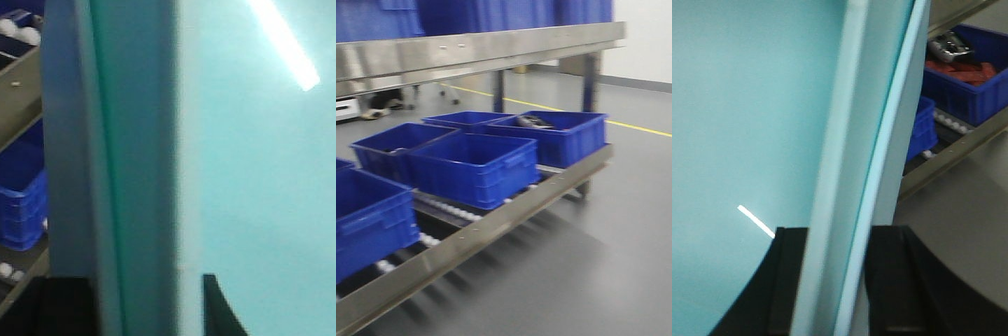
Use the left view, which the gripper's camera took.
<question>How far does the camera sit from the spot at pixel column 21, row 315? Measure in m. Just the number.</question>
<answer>0.088</answer>
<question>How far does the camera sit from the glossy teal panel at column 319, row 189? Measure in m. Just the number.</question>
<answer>0.210</answer>
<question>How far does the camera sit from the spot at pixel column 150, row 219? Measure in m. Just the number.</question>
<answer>0.087</answer>
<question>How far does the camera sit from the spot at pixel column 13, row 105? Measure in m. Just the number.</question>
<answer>0.546</answer>
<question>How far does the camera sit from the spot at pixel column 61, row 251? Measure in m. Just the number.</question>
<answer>0.158</answer>
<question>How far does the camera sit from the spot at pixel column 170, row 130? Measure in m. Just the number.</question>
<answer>0.083</answer>
